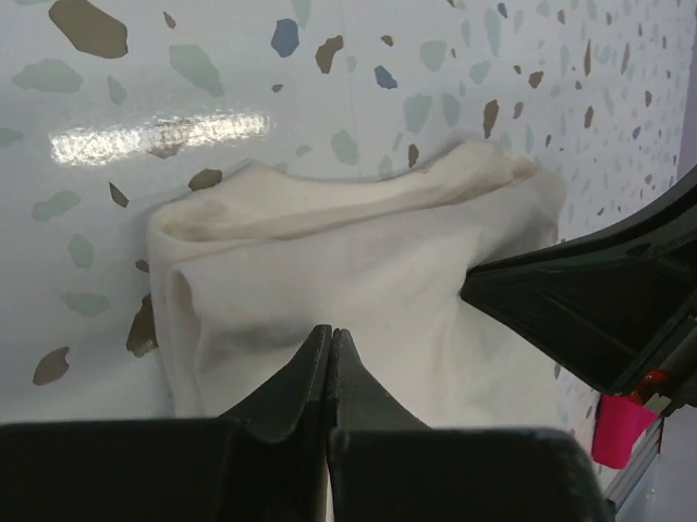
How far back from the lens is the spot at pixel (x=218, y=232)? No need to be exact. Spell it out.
Sixteen centimetres
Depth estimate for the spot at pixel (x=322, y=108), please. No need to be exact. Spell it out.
Nineteen centimetres
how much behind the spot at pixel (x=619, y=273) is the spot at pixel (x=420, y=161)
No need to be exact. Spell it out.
Six centimetres
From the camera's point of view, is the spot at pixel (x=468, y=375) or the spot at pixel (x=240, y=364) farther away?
The spot at pixel (x=468, y=375)
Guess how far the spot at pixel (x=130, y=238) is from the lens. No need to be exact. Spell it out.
Fifteen centimetres
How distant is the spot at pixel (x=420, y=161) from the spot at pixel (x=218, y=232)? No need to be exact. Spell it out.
Twelve centimetres
